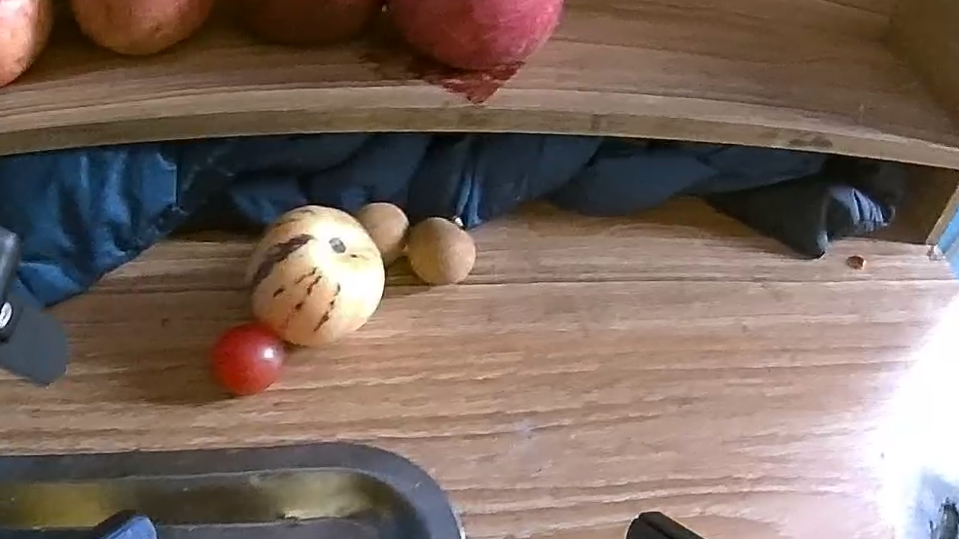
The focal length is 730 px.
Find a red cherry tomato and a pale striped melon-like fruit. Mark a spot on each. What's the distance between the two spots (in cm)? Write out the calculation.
Red cherry tomato: at (247, 360), depth ≈ 24.9 cm
Pale striped melon-like fruit: at (317, 277), depth ≈ 24.4 cm
Offset across the image ≈ 3.7 cm
Depth offset = 24.9 − 24.4 = 0.5 cm
Straight-line distance = √(offset across the image² + depth offset²) = √(3.7² + 0.5²) = 3.7 cm
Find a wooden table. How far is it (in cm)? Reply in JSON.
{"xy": [675, 404], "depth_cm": 26.2}
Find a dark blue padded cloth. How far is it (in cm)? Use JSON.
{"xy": [72, 219], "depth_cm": 27.5}
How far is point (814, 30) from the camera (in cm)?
33.1
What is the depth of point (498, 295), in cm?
29.5
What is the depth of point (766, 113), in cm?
27.7
